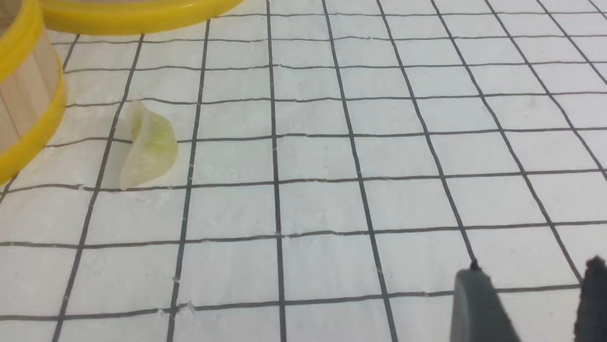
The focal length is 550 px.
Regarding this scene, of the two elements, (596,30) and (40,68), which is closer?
(40,68)

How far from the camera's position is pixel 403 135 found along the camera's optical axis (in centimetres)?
34.1

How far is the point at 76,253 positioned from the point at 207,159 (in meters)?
0.088

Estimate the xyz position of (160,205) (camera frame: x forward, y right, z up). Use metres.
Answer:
(0.294, -0.076, -0.018)

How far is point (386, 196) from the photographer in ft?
0.985

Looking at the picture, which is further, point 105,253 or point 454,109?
point 454,109

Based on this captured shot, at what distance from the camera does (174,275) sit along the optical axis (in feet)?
0.850

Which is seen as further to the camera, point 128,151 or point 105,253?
point 128,151

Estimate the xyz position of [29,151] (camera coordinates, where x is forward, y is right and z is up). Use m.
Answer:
(0.317, -0.155, 0.011)

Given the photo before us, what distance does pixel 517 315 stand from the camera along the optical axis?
244mm

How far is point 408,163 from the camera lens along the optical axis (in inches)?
12.63

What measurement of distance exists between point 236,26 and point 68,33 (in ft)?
0.414

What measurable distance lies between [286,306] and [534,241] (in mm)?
132

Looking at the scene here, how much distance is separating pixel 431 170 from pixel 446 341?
0.112 meters

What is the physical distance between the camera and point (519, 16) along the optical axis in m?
0.463

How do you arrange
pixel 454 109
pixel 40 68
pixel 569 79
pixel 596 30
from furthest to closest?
pixel 596 30 → pixel 569 79 → pixel 454 109 → pixel 40 68

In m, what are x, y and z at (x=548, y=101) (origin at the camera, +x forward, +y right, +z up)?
(0.371, 0.167, 0.048)

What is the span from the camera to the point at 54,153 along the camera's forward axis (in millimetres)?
323

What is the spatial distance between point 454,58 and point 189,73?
0.196m

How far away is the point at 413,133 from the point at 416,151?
0.017 meters

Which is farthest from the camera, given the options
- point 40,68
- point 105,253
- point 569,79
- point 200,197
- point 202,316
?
point 569,79

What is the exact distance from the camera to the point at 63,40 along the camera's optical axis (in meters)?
0.417

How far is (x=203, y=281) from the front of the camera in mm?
257
